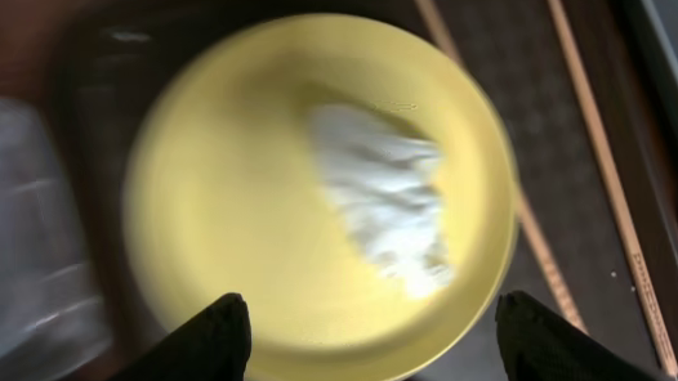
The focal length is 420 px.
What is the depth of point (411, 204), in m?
0.218
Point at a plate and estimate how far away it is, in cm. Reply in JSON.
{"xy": [235, 229], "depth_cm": 21.0}
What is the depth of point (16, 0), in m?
0.207
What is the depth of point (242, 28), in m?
0.216
